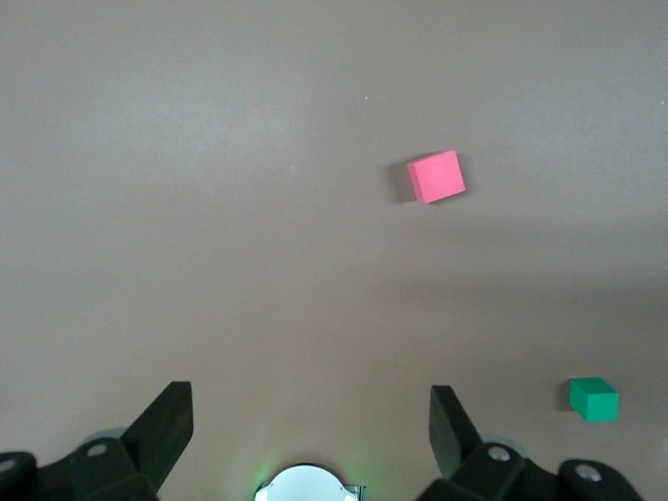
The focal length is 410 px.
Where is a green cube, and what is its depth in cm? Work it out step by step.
Position in the image: (595, 399)
Edges: (593, 377), (593, 422)
Size in the image = 422 - 377 = 45 px
Physical size ~ 7.2 cm
Distance from the camera = focal length * physical size / size in the image = 410 * 7.2 / 45 = 65.6 cm
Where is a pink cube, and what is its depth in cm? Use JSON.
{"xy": [435, 174], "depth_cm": 56.2}
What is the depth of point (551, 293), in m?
0.655
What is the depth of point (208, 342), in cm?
68.5
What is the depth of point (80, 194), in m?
0.635
